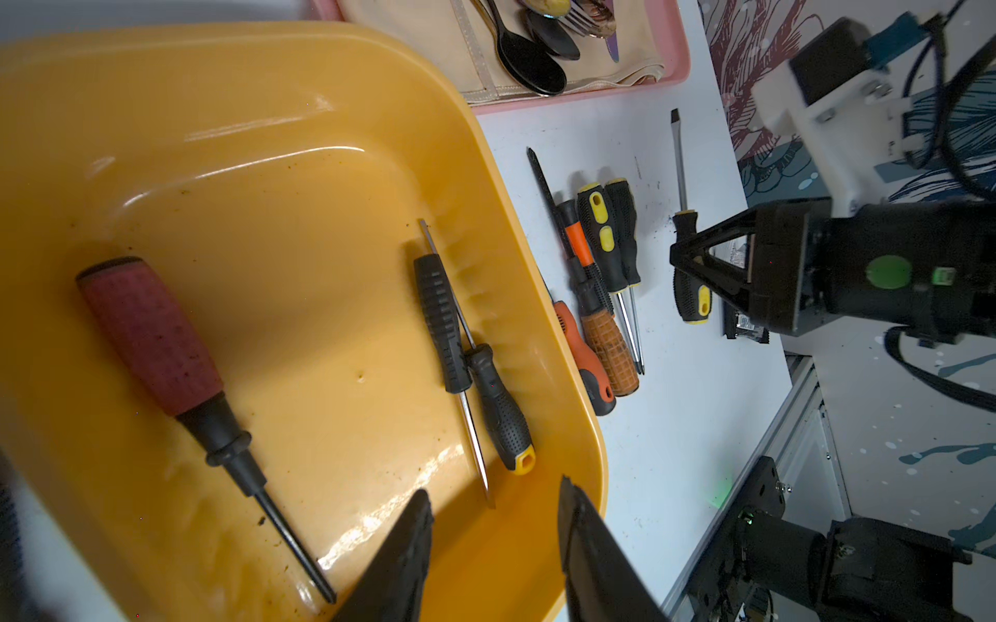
Operator: Looking at the fingertips, which is closer: the slim black ribbed screwdriver at pixel x=439, y=317 or the red-handled screwdriver at pixel x=151, y=334? Return JSON.
Robot: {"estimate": "slim black ribbed screwdriver"}
Operator: Does the yellow end cap at pixel x=526, y=463 lie on the left-hand or right-hand side of the gripper? Return JSON.
Robot: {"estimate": "right"}
Operator: find the forward offset of the yellow end cap at pixel x=526, y=463 from the fingertips along the gripper's pointing direction
(in centimetres) Return JSON.
Robot: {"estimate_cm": 8.3}
